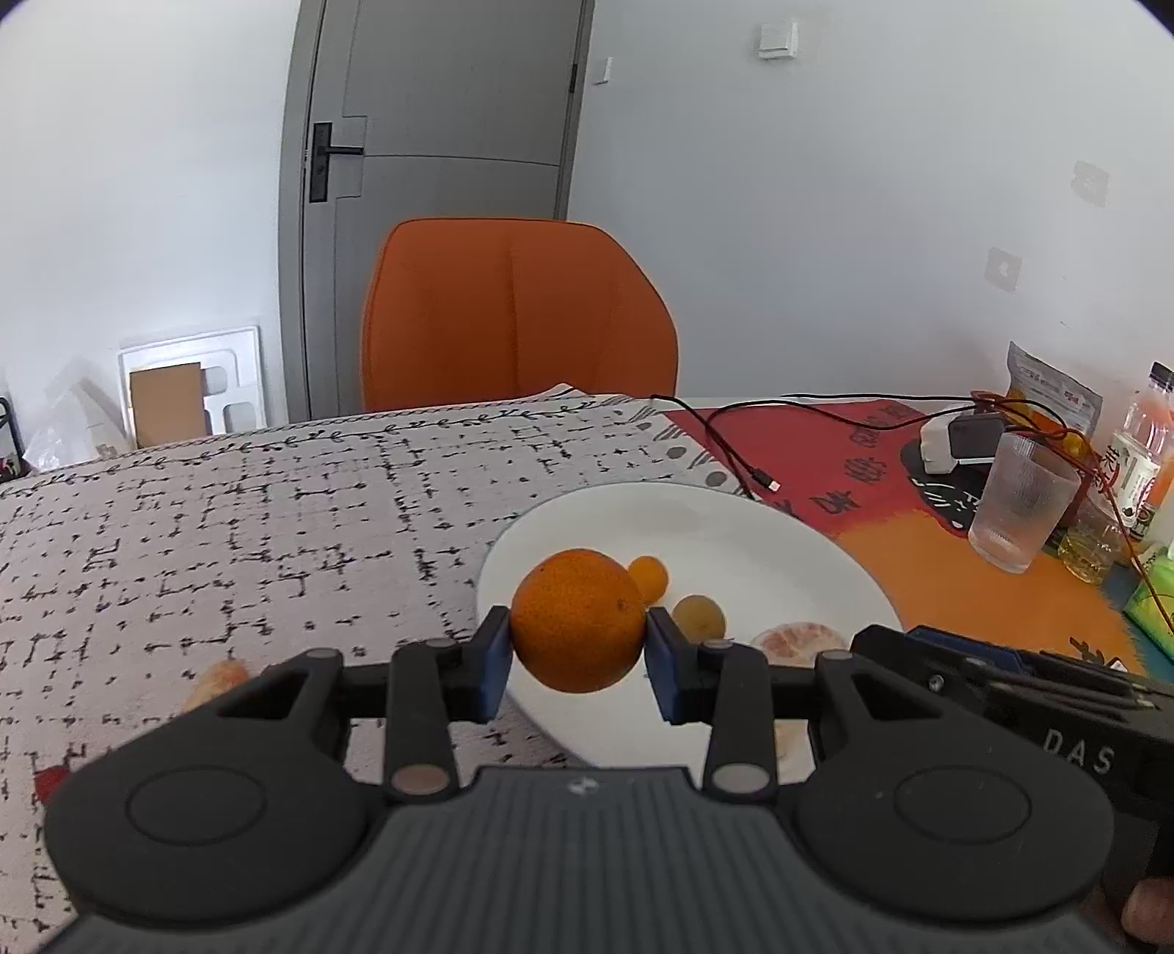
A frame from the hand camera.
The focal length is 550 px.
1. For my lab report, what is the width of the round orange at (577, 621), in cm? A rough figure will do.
3 centimeters
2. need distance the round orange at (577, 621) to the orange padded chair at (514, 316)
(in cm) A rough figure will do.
68 centimeters
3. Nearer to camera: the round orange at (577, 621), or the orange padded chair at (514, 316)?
The round orange
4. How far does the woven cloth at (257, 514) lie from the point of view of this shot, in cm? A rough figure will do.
30 centimeters
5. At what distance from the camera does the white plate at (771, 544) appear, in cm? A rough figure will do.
30 centimeters
